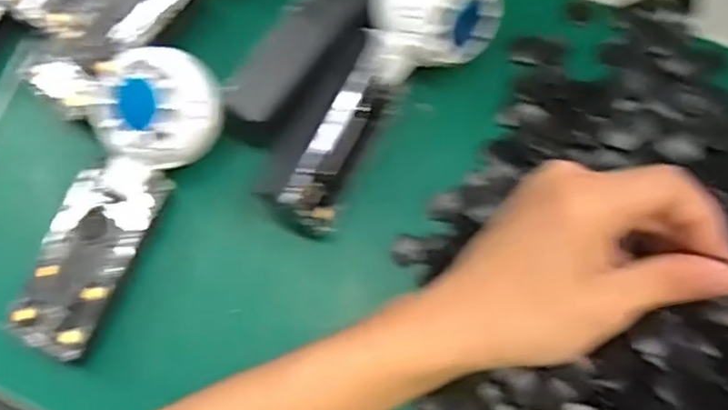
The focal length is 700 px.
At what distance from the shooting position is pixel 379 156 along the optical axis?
0.397 meters

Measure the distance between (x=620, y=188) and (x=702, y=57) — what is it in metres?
0.184

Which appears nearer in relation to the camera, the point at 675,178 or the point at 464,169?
the point at 675,178

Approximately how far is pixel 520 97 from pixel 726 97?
0.389 ft

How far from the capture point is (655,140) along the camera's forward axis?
392 millimetres

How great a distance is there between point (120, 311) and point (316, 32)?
0.609 ft

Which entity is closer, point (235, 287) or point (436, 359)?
point (436, 359)

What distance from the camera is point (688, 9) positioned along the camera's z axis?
435mm

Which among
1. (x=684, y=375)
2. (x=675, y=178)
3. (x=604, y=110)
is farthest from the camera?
(x=604, y=110)

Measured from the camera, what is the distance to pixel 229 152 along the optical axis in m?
0.393

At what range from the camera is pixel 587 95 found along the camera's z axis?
1.341 ft

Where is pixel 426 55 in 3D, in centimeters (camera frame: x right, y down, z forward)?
(3.3, -8.1, 39.3)

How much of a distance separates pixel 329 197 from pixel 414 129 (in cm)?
7.0

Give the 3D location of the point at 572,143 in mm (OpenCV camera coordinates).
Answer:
(114, -33, 399)

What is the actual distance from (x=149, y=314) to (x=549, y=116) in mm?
248

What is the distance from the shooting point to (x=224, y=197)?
38.9 cm

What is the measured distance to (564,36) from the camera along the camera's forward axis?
0.426 meters

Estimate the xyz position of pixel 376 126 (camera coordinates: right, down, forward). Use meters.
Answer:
(0.006, -0.043, 0.397)

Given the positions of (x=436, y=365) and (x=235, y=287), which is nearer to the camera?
(x=436, y=365)

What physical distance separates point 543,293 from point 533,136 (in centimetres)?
13.8

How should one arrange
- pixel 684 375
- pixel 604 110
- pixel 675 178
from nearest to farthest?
pixel 675 178 → pixel 684 375 → pixel 604 110

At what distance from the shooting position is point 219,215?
0.387m

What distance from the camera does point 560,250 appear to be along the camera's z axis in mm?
283
